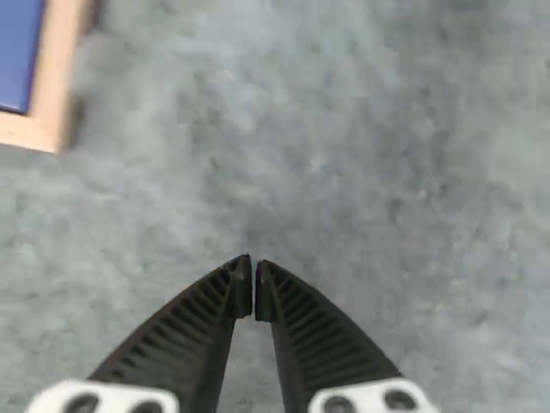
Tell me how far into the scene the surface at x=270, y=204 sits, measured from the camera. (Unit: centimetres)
roughly 13.9cm

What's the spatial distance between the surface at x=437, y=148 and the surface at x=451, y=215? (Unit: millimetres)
roughly 26mm

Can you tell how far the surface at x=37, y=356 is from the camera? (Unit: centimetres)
roughly 13.8cm

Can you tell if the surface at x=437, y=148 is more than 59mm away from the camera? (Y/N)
Y

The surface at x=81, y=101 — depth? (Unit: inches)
roughly 5.0in

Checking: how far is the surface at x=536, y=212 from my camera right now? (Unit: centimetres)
roughly 15.0cm

